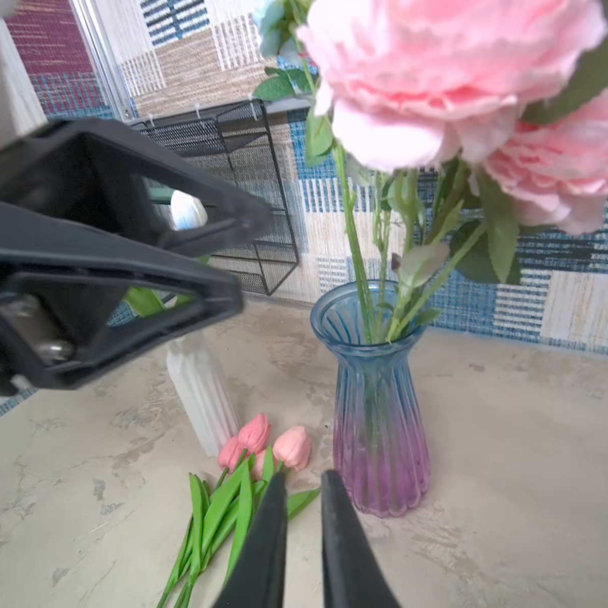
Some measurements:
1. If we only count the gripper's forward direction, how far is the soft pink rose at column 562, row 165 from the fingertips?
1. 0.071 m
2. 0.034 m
1
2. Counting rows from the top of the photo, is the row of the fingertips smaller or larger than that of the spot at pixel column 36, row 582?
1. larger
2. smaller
2
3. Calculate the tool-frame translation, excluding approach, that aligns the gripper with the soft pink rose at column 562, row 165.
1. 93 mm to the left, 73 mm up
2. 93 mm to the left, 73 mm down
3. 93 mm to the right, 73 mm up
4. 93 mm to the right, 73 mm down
3
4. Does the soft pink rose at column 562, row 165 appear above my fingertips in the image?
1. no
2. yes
2
